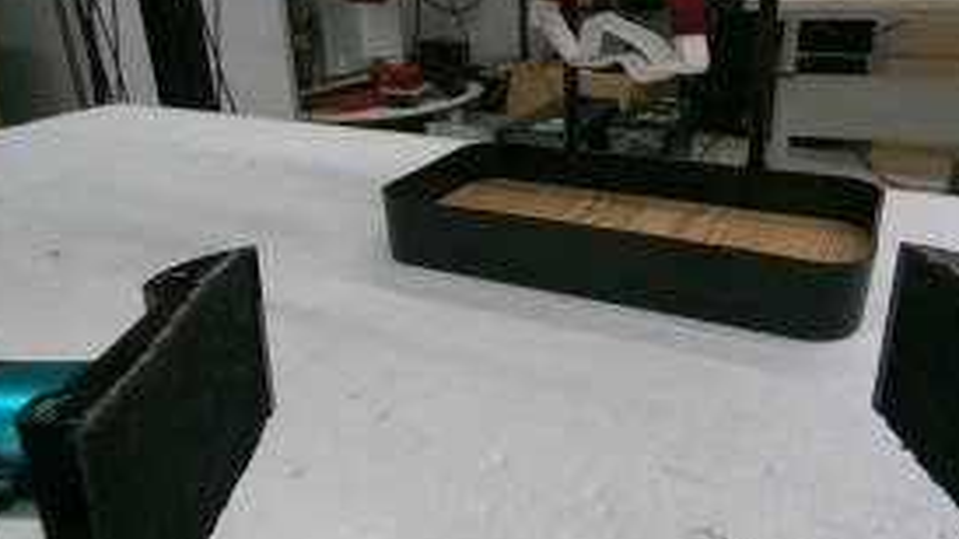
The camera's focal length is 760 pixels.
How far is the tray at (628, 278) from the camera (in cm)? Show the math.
Actual span ≈ 18.7 cm
Opposite edges: (385, 201), (874, 264)
Span in the image = sqrt((874 - 385)^2 + (264 - 201)^2) = 493 px
Distance from the camera = focal length * actual span / span in the image = 760 * 18.7 / 493 = 28.8 cm
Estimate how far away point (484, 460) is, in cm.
21.0
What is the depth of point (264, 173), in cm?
47.2
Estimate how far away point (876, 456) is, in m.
0.20
